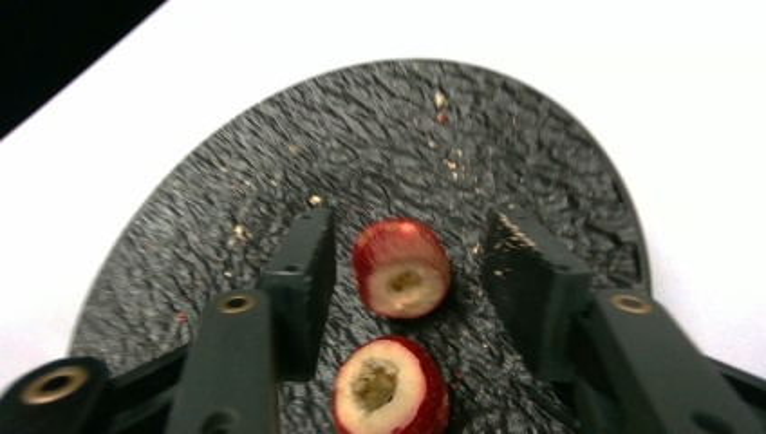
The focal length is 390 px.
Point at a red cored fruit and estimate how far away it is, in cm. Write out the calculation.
Pixel: (392, 396)
Edges: (335, 385), (445, 385)
Size in the image = 445 - 335 = 110 px
Physical size: about 2.8 cm
Depth = focal length * physical size / size in the image = 390 * 2.8 / 110 = 9.9 cm
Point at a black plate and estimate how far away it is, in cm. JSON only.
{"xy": [344, 140], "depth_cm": 18.0}
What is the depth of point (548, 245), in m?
0.08
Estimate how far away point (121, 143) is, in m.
0.29
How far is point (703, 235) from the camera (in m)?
0.12
